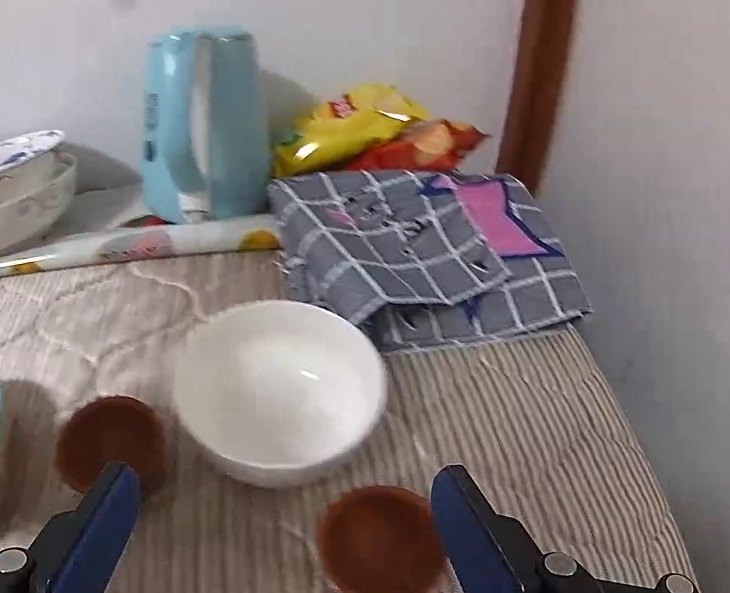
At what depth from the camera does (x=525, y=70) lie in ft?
1.835

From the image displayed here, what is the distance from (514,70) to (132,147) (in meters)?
0.540

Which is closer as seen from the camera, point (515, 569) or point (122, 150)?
point (515, 569)

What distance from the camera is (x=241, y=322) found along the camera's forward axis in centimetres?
28.5

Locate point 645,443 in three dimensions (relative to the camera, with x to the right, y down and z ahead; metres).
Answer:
(0.334, 0.155, 0.439)

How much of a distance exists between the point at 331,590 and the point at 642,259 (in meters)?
0.460

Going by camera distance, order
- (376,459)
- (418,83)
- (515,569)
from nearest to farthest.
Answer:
1. (515,569)
2. (376,459)
3. (418,83)

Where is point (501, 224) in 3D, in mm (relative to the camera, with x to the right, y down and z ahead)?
(133, -70, 425)

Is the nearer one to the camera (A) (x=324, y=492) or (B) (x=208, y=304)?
(A) (x=324, y=492)

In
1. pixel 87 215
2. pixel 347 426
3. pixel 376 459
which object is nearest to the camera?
pixel 347 426

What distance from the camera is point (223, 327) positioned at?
0.277m

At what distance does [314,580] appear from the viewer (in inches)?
8.39

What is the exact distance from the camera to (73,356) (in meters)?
0.307

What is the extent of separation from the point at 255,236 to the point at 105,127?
0.286m

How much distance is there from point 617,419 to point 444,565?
22.3cm

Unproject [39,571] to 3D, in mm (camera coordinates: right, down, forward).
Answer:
(-54, 46, 52)

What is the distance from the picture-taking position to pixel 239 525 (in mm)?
231

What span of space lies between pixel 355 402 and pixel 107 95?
1.609 ft

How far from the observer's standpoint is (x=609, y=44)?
17.18 inches

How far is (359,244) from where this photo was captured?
1.207ft

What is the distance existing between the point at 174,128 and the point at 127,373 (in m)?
0.202

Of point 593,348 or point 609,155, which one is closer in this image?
point 609,155

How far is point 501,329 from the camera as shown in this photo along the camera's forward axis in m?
0.385
